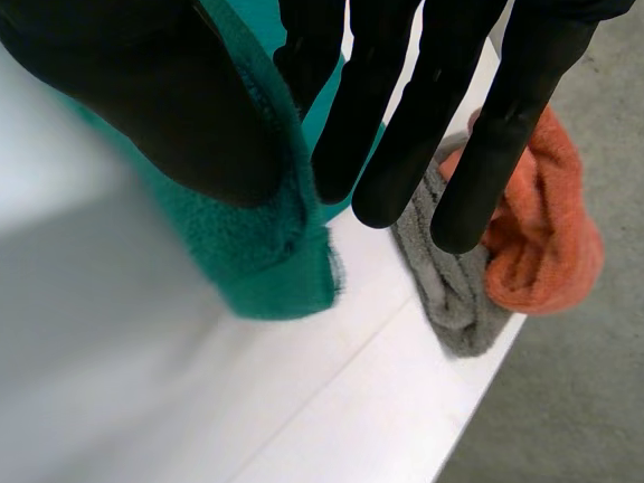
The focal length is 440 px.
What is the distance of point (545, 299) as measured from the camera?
316 millimetres

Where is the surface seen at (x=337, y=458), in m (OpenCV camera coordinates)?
(0.010, 0.148, 0.300)

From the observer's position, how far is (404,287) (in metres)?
0.38

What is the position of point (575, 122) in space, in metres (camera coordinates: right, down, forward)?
(0.379, -0.179, 0.654)

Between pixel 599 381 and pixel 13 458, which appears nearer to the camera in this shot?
pixel 13 458

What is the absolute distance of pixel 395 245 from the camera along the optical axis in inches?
15.19

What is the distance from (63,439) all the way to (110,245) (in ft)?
0.32

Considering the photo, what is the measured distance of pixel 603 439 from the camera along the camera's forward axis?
84.5cm

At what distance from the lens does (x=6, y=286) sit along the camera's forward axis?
0.20 meters

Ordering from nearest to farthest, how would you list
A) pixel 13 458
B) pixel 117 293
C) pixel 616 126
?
pixel 13 458
pixel 117 293
pixel 616 126

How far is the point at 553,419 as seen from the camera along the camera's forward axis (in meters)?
0.90

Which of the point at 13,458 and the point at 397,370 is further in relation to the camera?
the point at 397,370

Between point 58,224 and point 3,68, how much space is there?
85 mm

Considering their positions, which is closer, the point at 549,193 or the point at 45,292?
the point at 45,292

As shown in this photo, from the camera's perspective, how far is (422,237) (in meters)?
0.36

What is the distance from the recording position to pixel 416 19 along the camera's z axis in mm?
522

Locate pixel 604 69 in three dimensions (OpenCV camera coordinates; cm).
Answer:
(39.3, -23.9, 60.6)

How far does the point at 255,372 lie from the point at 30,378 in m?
0.12

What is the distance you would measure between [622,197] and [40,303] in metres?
0.74

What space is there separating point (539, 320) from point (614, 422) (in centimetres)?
23.2

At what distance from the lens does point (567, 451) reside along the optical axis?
0.91 metres

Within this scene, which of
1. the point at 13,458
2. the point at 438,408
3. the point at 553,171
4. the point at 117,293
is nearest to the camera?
the point at 13,458

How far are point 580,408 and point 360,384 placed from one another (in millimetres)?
739
